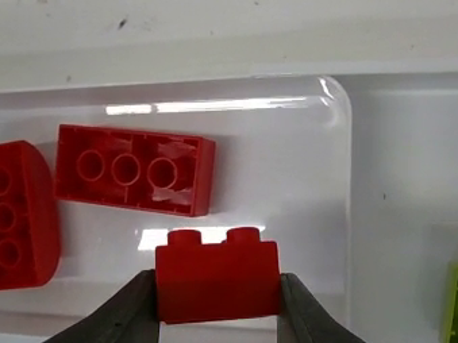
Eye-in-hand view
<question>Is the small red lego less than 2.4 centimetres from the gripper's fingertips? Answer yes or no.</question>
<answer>Yes</answer>
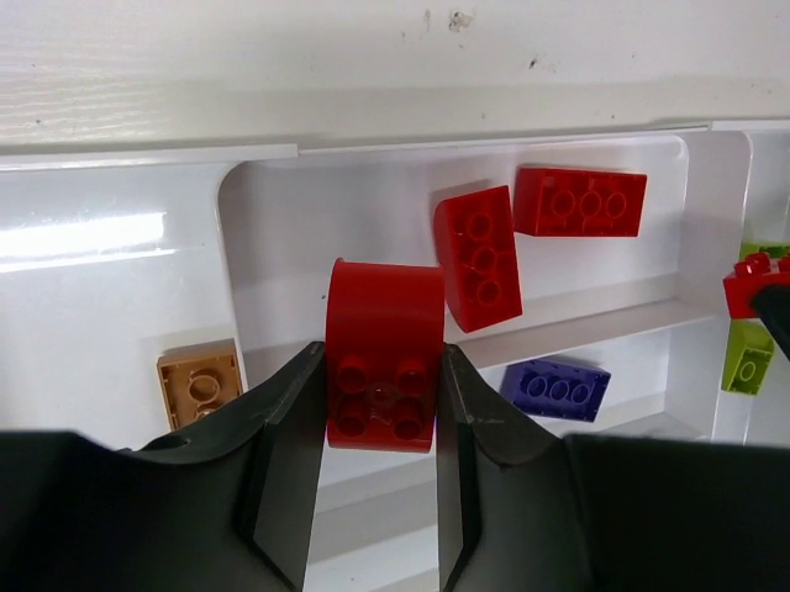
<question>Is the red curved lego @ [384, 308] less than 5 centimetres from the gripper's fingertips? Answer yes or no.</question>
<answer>Yes</answer>
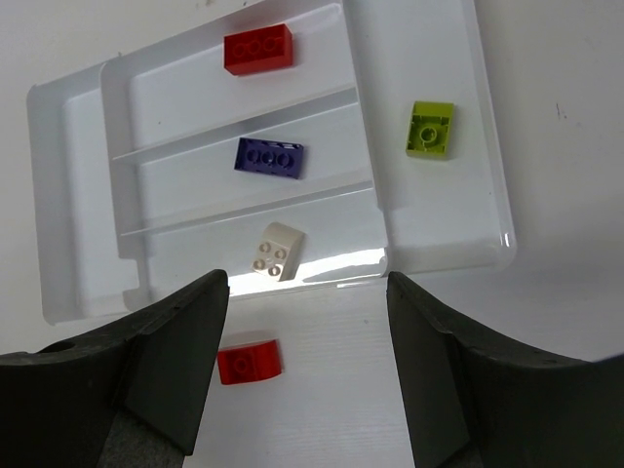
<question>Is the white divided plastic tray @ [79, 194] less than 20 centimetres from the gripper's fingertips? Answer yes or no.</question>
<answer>No</answer>
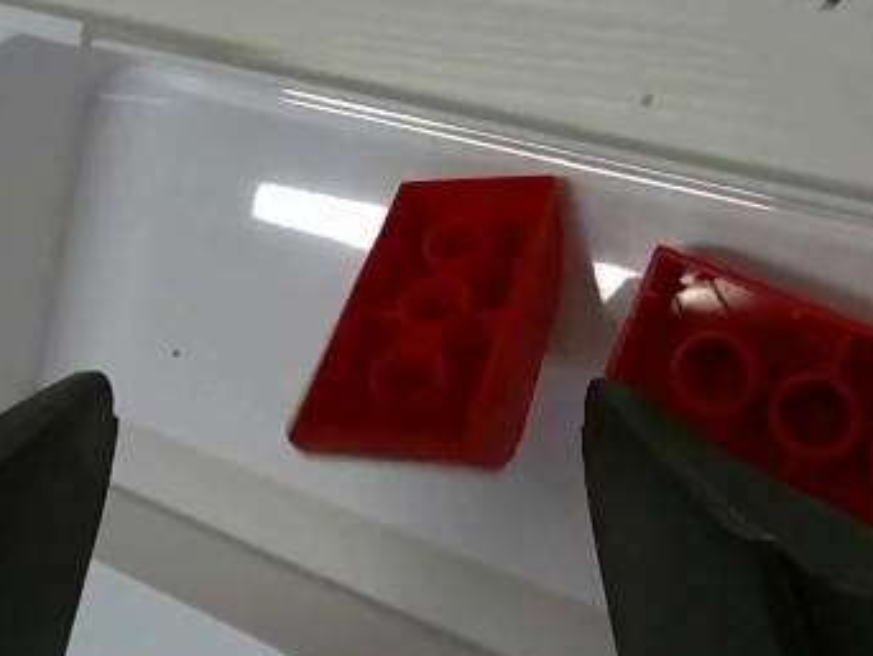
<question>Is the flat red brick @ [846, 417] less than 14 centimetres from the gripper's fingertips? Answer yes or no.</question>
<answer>Yes</answer>
